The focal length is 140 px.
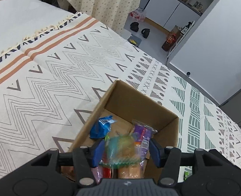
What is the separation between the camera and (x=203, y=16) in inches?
41.02

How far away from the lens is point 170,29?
7.275ft

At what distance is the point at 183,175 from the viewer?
0.958ft

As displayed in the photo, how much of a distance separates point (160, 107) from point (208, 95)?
1.578 meters

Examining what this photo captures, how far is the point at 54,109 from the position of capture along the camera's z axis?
0.914 feet

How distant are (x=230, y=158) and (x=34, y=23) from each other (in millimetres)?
1017

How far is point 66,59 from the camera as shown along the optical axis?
0.395 meters

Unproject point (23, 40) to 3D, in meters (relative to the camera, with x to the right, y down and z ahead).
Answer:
(-0.345, -0.210, 0.366)

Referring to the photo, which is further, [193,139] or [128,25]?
[128,25]

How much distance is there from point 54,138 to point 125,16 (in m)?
0.797

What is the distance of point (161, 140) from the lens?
0.899 ft

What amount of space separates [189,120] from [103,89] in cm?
31.4

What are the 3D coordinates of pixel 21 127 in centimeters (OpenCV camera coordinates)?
(-20.2, 5.5, 22.1)

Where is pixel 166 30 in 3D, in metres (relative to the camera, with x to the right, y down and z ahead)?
(0.841, -1.270, 2.255)

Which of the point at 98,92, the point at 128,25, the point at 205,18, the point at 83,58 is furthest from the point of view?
the point at 128,25

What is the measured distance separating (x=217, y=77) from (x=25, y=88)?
170.7 cm

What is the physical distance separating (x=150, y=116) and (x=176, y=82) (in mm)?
326

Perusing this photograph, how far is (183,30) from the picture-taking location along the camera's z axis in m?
1.439

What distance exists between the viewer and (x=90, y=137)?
0.871ft

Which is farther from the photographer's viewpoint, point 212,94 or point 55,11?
point 212,94

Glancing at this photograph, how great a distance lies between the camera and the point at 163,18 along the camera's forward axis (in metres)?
2.156

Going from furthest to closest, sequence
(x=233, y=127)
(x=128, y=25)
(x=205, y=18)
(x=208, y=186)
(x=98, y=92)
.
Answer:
(x=128, y=25) → (x=205, y=18) → (x=233, y=127) → (x=98, y=92) → (x=208, y=186)

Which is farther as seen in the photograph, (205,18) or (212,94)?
(212,94)
